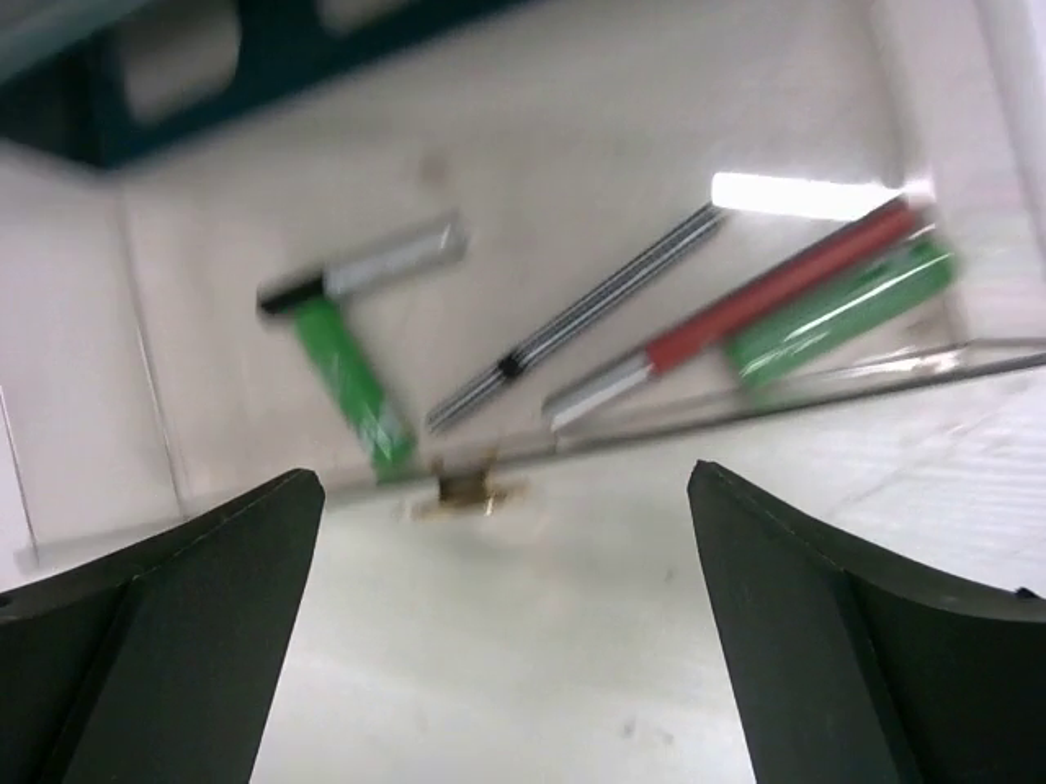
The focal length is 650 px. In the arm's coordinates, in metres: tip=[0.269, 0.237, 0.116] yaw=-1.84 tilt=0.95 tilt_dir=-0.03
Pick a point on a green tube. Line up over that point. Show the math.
Green tube: at (912, 273)
Where the gripper would land: (592, 456)
Error right in the picture: about 0.101 m
Error up in the picture: about 0.054 m
Picture right, in the arm's axes = (cos(yaw), sin(yaw)) = (cos(-1.84), sin(-1.84)) = (-0.266, -0.964)
Picture up, in the arm's axes = (-sin(yaw), cos(yaw)) = (0.964, -0.266)
Move = error right * picture right + error up * picture up = 0.101 * (-0.266, -0.964) + 0.054 * (0.964, -0.266) = (0.025, -0.112) m
Target = tip + move = (0.269, 0.237) + (0.025, -0.112) = (0.294, 0.125) m
Distance to move = sqrt(0.025^2 + (-0.112)^2) = 0.115 m
Lined up before moving (within 0.02 m)? 0.115 >= 0.02, so no
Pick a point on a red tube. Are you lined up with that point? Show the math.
Red tube: at (885, 227)
Where the gripper would land: (592, 456)
Error right in the picture: about 0.095 m
Error up in the picture: about 0.070 m
Picture right, in the arm's axes = (cos(yaw), sin(yaw)) = (cos(-1.84), sin(-1.84)) = (-0.266, -0.964)
Picture up, in the arm's axes = (-sin(yaw), cos(yaw)) = (0.964, -0.266)
Move = error right * picture right + error up * picture up = 0.095 * (-0.266, -0.964) + 0.070 * (0.964, -0.266) = (0.042, -0.110) m
Target = tip + move = (0.269, 0.237) + (0.042, -0.110) = (0.311, 0.127) m
Distance to move = sqrt(0.042^2 + (-0.110)^2) = 0.118 m
Lined up (within 0.02 m)? 0.118 >= 0.02, so no
